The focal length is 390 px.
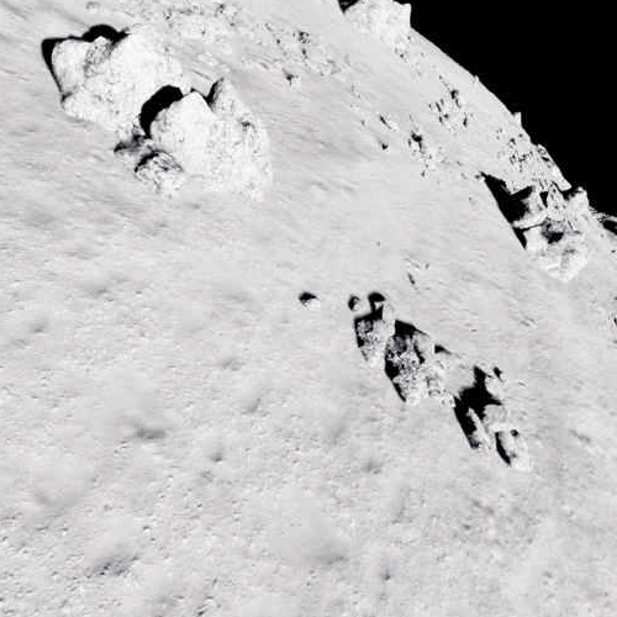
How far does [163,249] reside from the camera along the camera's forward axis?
9.74 meters

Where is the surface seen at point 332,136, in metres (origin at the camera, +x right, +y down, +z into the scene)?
(1.13, -8.46, 19.07)

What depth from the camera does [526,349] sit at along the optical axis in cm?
1819

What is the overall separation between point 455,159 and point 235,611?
28613 millimetres

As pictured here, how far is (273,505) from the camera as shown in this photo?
7804mm

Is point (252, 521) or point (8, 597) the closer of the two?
point (8, 597)

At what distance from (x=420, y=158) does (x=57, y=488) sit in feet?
77.3

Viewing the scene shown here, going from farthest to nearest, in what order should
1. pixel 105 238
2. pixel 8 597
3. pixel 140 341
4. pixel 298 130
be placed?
pixel 298 130
pixel 105 238
pixel 140 341
pixel 8 597

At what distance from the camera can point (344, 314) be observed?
12.5 meters

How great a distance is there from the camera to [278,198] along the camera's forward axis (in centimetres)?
1390

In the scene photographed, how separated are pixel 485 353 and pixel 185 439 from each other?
12545mm

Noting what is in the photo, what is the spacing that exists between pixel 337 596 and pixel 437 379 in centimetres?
671

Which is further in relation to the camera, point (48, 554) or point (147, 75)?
point (147, 75)

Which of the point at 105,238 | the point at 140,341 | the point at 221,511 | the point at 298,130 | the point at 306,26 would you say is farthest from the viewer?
the point at 306,26

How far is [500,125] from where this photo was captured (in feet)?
147

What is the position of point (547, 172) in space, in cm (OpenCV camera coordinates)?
(3132, -1814, 5368)

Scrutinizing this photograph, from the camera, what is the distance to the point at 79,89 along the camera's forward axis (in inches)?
416

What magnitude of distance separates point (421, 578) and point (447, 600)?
0.71m

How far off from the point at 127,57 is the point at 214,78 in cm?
658

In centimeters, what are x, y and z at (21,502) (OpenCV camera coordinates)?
(-422, 284, 565)

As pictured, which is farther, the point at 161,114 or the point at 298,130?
the point at 298,130

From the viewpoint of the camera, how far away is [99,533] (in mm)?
6000

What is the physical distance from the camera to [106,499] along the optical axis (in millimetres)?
6291
